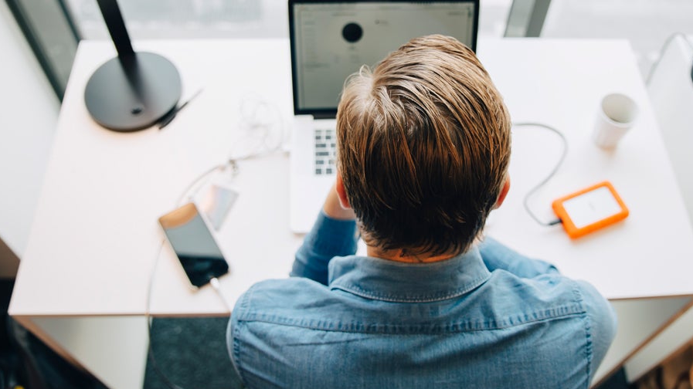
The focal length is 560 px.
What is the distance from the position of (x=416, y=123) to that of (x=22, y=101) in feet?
4.93

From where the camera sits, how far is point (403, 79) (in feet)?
2.19

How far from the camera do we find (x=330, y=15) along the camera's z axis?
1142 millimetres

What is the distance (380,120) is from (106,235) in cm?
74

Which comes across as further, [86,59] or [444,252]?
[86,59]

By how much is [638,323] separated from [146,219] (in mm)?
1166

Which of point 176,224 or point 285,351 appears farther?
point 176,224

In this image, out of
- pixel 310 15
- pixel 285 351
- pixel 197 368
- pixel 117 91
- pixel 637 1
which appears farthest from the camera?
pixel 637 1

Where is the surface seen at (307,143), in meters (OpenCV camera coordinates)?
(-0.08, -0.11, 1.24)

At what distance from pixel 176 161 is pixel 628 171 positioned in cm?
99

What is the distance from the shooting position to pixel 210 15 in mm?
2182

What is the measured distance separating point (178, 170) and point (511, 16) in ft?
4.18

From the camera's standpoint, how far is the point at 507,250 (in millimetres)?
983

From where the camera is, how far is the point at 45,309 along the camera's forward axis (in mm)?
1075

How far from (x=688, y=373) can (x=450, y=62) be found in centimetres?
126

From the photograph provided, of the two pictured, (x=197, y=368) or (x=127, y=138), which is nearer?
(x=127, y=138)

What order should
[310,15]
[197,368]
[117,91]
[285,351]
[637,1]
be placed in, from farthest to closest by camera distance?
[637,1] → [197,368] → [117,91] → [310,15] → [285,351]

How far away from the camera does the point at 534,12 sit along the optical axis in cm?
177

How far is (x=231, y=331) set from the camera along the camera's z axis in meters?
0.75

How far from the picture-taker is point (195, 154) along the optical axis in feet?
4.14

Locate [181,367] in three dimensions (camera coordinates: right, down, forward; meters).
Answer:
(-0.48, 0.51, 1.70)

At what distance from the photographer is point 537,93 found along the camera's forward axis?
133 cm

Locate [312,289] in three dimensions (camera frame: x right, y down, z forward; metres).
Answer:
(-0.04, 0.13, 0.76)
